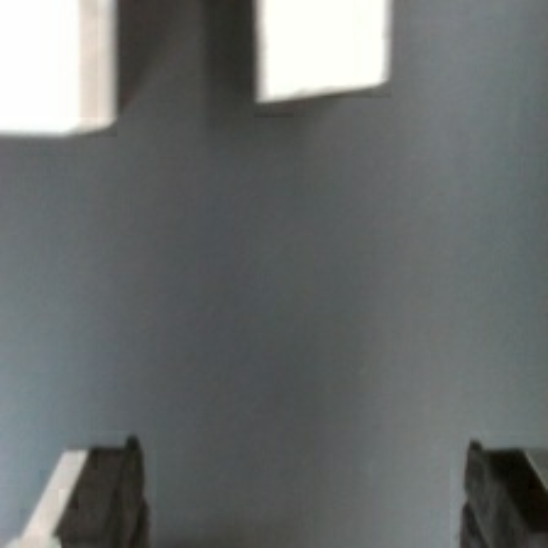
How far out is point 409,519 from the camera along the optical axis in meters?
0.148

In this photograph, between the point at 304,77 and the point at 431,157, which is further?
the point at 431,157

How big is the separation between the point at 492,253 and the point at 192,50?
110 millimetres

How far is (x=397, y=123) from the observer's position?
12.9 cm

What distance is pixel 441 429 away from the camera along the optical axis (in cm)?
14.4

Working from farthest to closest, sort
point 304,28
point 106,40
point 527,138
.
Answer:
1. point 527,138
2. point 106,40
3. point 304,28

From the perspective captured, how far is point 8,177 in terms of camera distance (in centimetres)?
11.9

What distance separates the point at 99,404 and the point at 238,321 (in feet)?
0.162

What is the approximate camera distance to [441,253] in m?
0.136

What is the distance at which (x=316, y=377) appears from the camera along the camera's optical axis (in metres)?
0.137

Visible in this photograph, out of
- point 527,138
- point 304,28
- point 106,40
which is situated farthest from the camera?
point 527,138

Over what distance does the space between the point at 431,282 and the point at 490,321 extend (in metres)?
0.024

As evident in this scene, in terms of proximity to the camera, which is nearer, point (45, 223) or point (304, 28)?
point (304, 28)

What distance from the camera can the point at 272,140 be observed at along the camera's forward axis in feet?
0.411

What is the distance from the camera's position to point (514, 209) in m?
0.136

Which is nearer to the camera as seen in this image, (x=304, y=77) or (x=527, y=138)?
(x=304, y=77)

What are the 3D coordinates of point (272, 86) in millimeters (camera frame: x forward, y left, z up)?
(94, 1, 25)

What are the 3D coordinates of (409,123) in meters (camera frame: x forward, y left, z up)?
(0.129, -0.044, 0.027)

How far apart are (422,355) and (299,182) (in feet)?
0.188

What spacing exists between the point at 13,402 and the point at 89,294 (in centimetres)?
3.3

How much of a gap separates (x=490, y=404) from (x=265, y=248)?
0.091m

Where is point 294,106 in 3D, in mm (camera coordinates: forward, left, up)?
(125, -5, 30)

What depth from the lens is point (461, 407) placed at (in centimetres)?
14.4
